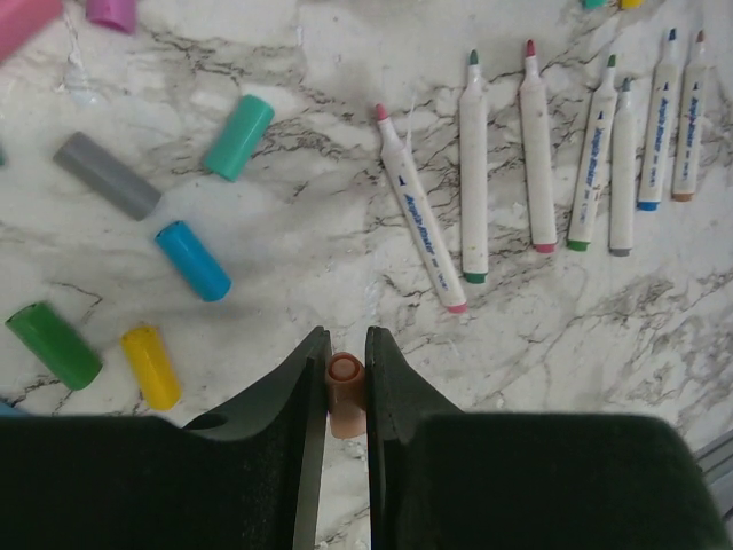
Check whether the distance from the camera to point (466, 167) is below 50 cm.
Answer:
Yes
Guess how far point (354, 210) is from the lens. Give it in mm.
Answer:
Point (354, 210) lies at roughly 198 mm from the camera.
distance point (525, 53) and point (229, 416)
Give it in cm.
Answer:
Measured in 3D, the distance from point (525, 53) to point (229, 416) is 22.8 cm.
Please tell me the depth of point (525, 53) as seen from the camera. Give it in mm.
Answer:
Relative to the camera, point (525, 53) sits at a depth of 226 mm.
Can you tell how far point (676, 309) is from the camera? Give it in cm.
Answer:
The distance from the camera to point (676, 309) is 38.2 cm.
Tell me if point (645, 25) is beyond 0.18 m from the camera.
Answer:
Yes
